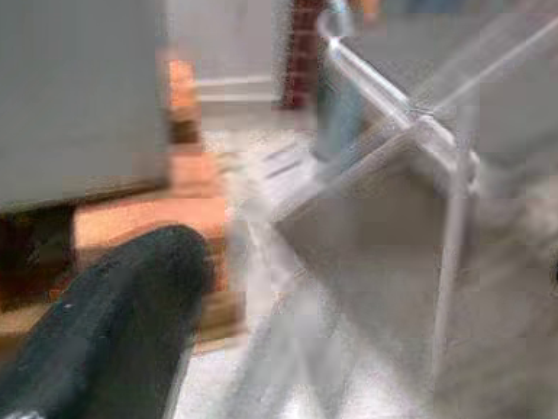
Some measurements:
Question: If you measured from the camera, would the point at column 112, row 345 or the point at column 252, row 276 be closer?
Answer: the point at column 112, row 345

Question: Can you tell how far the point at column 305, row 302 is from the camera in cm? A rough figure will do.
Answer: about 98cm

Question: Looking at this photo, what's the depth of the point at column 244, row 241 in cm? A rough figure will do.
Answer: about 107cm

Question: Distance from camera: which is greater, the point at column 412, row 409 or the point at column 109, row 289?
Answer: the point at column 412, row 409

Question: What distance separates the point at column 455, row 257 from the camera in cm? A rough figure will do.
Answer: about 73cm

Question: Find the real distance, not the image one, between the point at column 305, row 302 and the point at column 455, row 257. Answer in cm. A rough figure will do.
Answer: about 33cm

